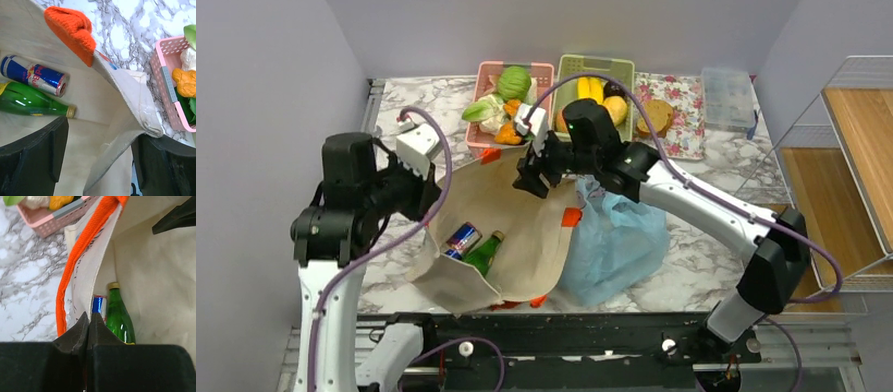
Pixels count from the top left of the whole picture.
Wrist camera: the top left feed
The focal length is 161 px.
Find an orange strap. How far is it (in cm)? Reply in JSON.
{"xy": [71, 28], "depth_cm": 9.3}
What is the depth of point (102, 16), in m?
0.463
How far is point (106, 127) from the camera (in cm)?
36.7
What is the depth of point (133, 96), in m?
0.108
